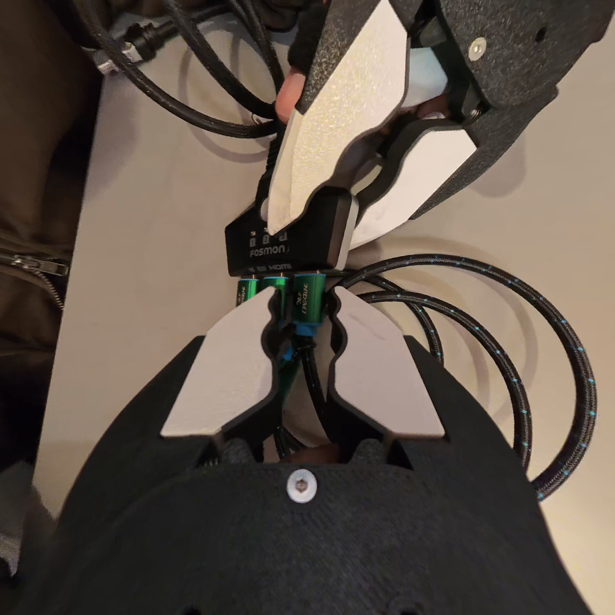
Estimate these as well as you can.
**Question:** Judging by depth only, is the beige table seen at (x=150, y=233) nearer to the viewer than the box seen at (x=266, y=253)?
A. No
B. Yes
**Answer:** A. No

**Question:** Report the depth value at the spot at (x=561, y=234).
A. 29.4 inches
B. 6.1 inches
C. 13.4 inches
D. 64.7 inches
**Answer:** B. 6.1 inches

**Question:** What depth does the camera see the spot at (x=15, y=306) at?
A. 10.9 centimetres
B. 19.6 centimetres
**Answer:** B. 19.6 centimetres

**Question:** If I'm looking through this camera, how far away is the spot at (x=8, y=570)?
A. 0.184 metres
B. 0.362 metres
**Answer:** A. 0.184 metres

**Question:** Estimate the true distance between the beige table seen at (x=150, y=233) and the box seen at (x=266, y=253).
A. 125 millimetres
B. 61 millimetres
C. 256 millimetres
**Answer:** A. 125 millimetres

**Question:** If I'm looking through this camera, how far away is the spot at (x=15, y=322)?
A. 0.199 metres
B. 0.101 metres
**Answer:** A. 0.199 metres

